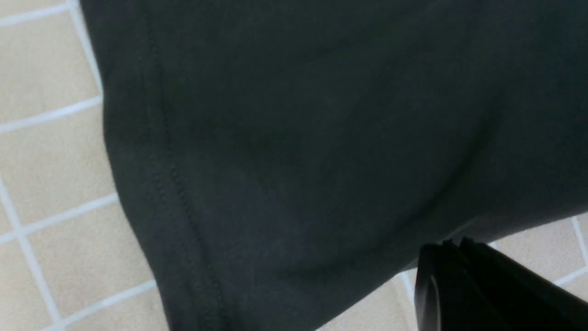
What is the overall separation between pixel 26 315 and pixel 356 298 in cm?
13.8

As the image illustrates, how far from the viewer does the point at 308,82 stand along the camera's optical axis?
0.186m

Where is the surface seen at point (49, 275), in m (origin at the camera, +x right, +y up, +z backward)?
(-0.100, -0.043, -0.170)

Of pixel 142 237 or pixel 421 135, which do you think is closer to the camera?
pixel 142 237

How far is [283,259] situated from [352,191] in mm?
43

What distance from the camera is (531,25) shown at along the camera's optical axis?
8.12 inches

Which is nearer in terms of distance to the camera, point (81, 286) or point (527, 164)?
point (81, 286)

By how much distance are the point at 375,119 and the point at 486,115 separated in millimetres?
56

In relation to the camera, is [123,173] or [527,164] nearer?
[123,173]

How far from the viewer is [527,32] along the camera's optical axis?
0.206m

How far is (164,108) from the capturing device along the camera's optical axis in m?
0.176

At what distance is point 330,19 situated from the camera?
18.6 centimetres

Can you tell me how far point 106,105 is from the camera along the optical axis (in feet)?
0.572

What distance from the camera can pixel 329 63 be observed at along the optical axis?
0.615 ft

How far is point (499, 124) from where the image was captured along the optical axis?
0.201 meters

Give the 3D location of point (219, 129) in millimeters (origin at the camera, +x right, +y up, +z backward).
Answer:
(-33, 18, -180)

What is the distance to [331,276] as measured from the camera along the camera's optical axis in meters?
0.185

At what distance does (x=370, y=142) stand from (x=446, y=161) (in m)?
0.038

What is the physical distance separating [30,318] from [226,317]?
7.9cm

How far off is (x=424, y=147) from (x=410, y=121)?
0.045 feet

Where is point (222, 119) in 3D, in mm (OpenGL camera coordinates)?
(-32, 22, -180)
